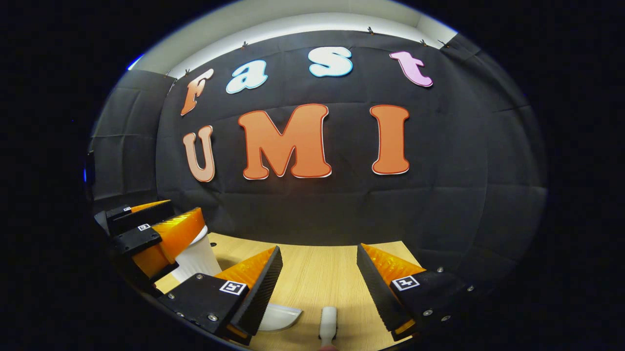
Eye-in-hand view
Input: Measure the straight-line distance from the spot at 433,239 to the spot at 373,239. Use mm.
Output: 362 mm
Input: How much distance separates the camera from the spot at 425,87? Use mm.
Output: 443 mm
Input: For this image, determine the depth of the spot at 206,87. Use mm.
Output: 555 mm
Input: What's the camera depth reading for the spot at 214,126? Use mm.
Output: 601 mm
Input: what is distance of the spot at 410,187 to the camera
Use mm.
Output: 550 mm
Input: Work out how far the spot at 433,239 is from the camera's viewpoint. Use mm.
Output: 578 mm
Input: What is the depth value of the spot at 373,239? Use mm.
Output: 621 mm
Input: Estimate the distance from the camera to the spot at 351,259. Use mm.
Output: 548 mm
